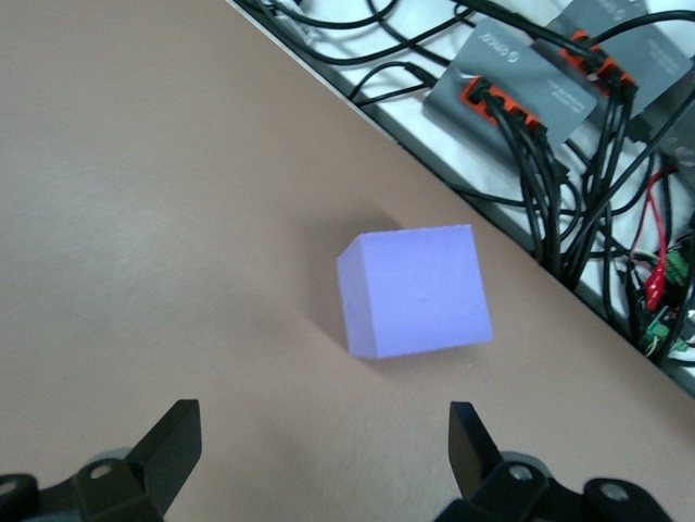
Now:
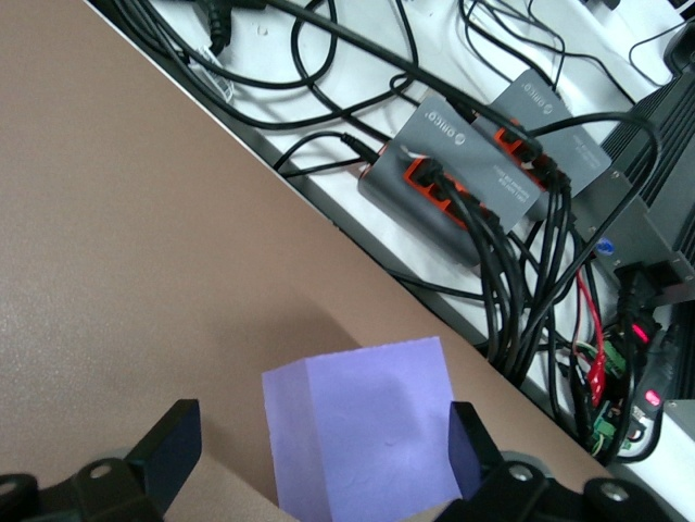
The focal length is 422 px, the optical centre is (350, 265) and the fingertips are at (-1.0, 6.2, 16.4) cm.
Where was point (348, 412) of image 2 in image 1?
[391, 273]
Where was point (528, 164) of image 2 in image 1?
[592, 76]
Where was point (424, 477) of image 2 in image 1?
[449, 324]
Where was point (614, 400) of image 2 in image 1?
[672, 305]
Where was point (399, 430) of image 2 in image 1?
[431, 290]
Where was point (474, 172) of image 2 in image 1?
[527, 87]
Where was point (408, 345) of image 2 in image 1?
[443, 229]
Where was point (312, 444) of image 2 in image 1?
[365, 294]
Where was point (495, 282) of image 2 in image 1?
[535, 189]
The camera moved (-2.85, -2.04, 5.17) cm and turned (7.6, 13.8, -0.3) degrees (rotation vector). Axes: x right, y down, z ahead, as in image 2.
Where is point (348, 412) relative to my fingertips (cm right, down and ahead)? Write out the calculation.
Match in image 1: (391, 273)
Lens distortion: small
With the camera's turn undone = (391, 273) rotated by (-7.6, -13.8, 0.3) degrees = (288, 330)
Disparity in y = 330 − 412 = -82 px
Pixels from centre = 330 − 265 = 65 px
Depth = (focal length × move down − pixels from centre × move ahead) / disparity = (422 × (-2.04) − 65 × 5.17) / (-82) = (-860.88 − 336.05) / (-82) = -1196.93 / (-82) = 14.6 cm
Right of the camera = (x − centre x) × depth / focal length = (348 − 350) × 14.6 / 422 = -0.1 cm
Down from the camera = (y − centre y) × depth / focal length = (412 − 265) × 14.6 / 422 = 5.1 cm
Offset = (right, down, depth) − fingertips = (-0.1, 5.1, 14.6) − (-1.0, 6.2, 16.4) = (0.9, -1.1, -1.8) cm
Would the fingertips close on that exact spot? maybe
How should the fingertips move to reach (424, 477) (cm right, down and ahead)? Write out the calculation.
Match in image 1: (449, 324)
Lens distortion: small
With the camera's turn undone = (449, 324) rotated by (-7.6, -13.8, 0.3) degrees = (346, 381)
Disparity in y = 381 − 477 = -96 px
Pixels from centre = 381 − 265 = 116 px
Depth = (focal length × move down − pixels from centre × move ahead) / disparity = (422 × (-2.04) − 116 × 5.17) / (-96) = (-860.88 − 599.72) / (-96) = -1460.6 / (-96) = 15.2 cm
Right of the camera = (x − centre x) × depth / focal length = (424 − 350) × 15.2 / 422 = 2.7 cm
Down from the camera = (y − centre y) × depth / focal length = (477 − 265) × 15.2 / 422 = 7.6 cm
Offset = (right, down, depth) − fingertips = (2.7, 7.6, 15.2) − (-1.0, 6.2, 16.4) = (3.7, 1.4, -1.2) cm
Would the fingertips close on that exact spot? maybe
